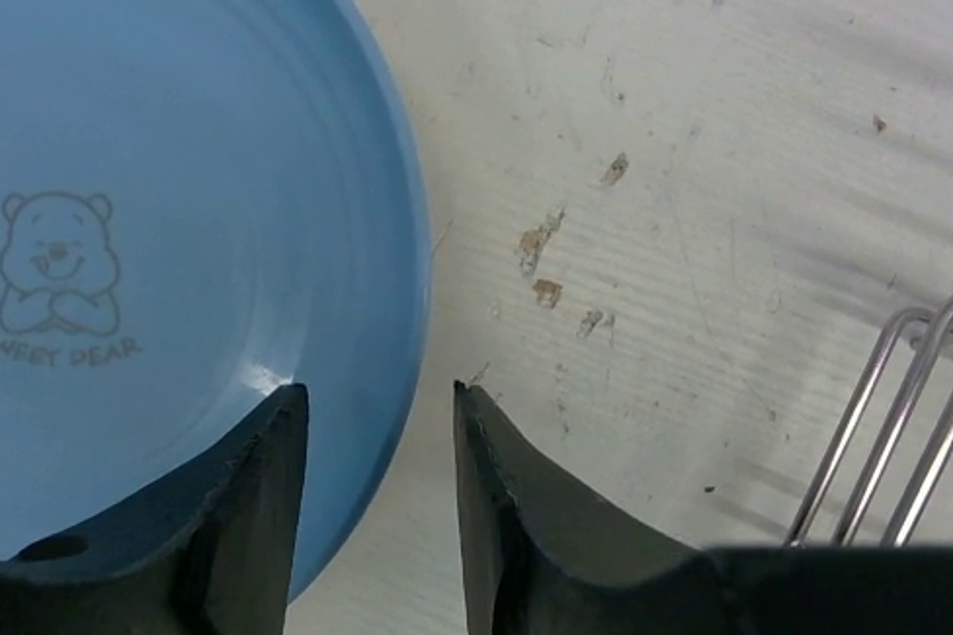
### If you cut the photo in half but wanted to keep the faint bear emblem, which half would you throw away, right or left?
right

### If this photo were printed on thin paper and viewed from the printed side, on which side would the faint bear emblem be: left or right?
left

